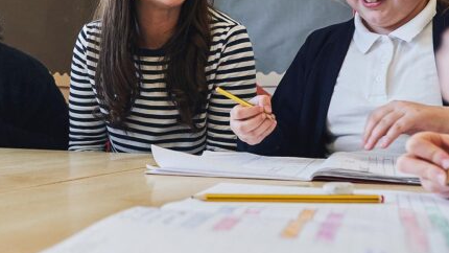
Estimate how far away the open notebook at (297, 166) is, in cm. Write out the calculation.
Endpoints: (146, 169), (417, 178)
True span ~ 37.4 cm
Span in the image = sqrt((417 - 146)**2 + (178 - 169)**2) = 271 px
Focal length ~ 580 px
Depth = focal length * true span / span in the image = 580 * 37.4 / 271 = 80.0 cm
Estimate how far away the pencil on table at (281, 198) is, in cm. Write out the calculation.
Endpoints: (200, 198), (384, 198)
True span ~ 17.7 cm
Span in the image = 384 - 200 = 184 px
Depth = focal length * true span / span in the image = 580 * 17.7 / 184 = 55.8 cm
